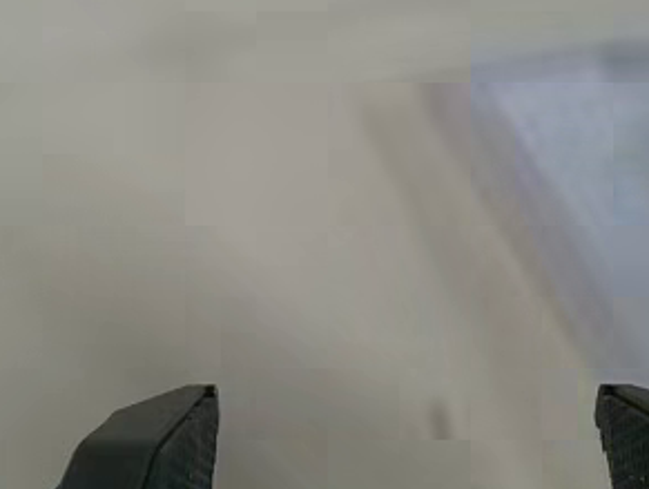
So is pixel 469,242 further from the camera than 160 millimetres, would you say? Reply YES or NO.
YES
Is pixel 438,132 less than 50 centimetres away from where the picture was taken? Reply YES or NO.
YES
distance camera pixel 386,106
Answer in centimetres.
28.4 centimetres
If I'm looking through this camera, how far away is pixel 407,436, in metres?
0.191 metres
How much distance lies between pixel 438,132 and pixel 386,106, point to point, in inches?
0.7 inches
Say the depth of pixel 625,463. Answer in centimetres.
9.4 centimetres
